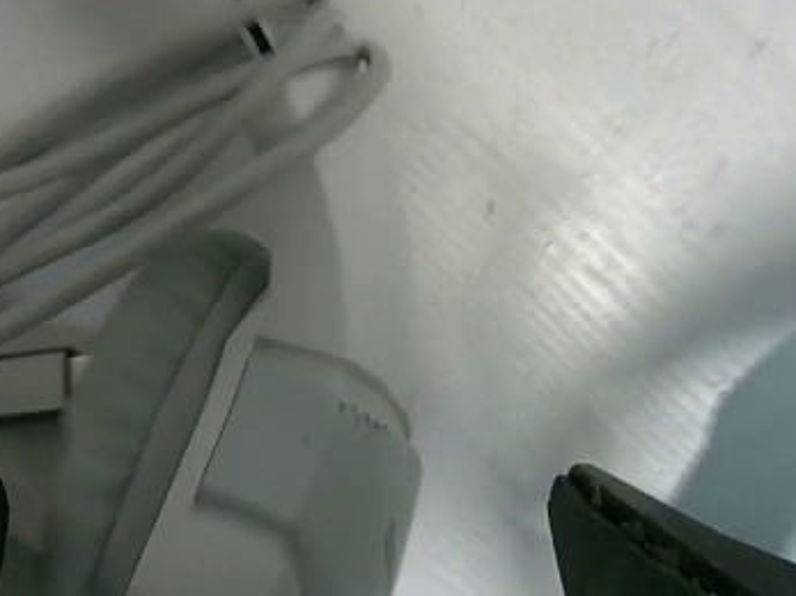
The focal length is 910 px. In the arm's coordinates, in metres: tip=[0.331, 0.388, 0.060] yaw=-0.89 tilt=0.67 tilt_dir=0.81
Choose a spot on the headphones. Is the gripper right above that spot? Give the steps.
Headphones: pixel (239, 477)
Where the gripper would land: (276, 486)
Error right in the image: about -0.004 m
Error up in the image: about 0.007 m
Image right, in the arm's axes = (cos(yaw), sin(yaw)) = (cos(-0.89), sin(-0.89)) = (0.629, -0.777)
Image up, in the arm's axes = (-sin(yaw), cos(yaw)) = (0.777, 0.629)
Move = error right * image right + error up * image up = -0.004 * (0.629, -0.777) + 0.007 * (0.777, 0.629) = (0.003, 0.008) m
New position = tip + move = (0.331, 0.388) + (0.003, 0.008) = (0.334, 0.396) m
Length of the move = sqrt(0.003^2 + 0.008^2) = 0.009 m
Lined up (within 0.02 m)? 0.009 < 0.02, so yes
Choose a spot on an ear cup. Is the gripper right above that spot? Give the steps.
Ear cup: pixel (111, 516)
Where the gripper would land: (276, 486)
Error right in the image: about -0.023 m
Error up in the image: about 0.000 m
Image right, in the arm's axes = (cos(yaw), sin(yaw)) = (cos(-0.89), sin(-0.89)) = (0.629, -0.777)
Image up, in the arm's axes = (-sin(yaw), cos(yaw)) = (0.777, 0.629)
Move = error right * image right + error up * image up = -0.023 * (0.629, -0.777) + 0.000 * (0.777, 0.629) = (-0.014, 0.018) m
New position = tip + move = (0.331, 0.388) + (-0.014, 0.018) = (0.317, 0.406) m
Length of the move = sqrt((-0.014)^2 + 0.018^2) = 0.023 m
Lined up (within 0.02 m)? 0.023 >= 0.02, so no
